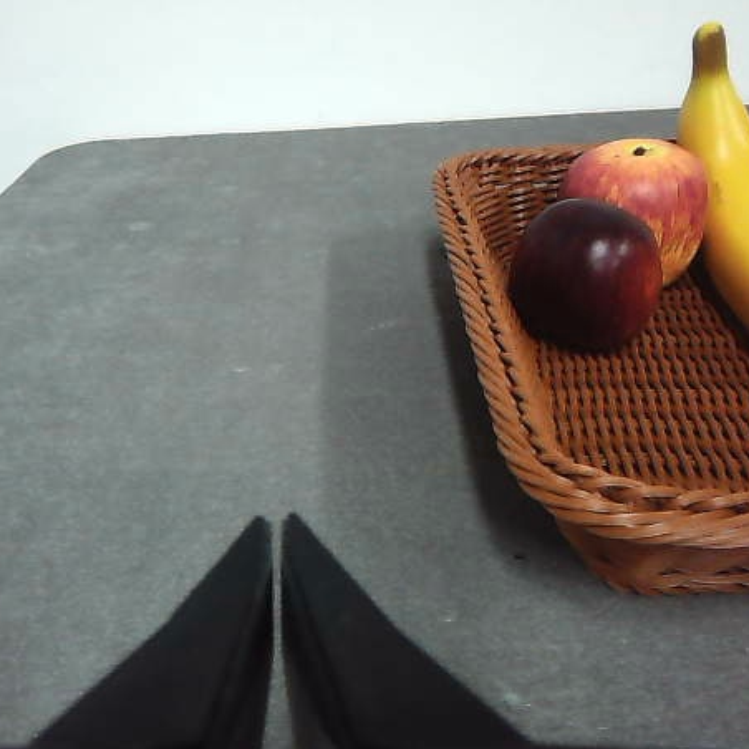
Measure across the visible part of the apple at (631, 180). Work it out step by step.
Real span ≈ 6.8 cm
Edges: (591, 147), (701, 238)
Apparent span = √((701 - 591)² + (238 - 147)²) = 143 px
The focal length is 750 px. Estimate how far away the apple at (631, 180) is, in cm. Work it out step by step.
Depth = focal length · real span / apparent span = 750 · 6.8 / 143 = 35.7 cm
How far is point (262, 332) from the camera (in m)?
0.403
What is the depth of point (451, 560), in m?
0.264
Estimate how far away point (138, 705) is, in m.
0.073
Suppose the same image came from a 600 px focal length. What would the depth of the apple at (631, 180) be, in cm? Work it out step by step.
Depth = focal length · real span / apparent span = 600 · 6.8 / 143 = 28.5 cm
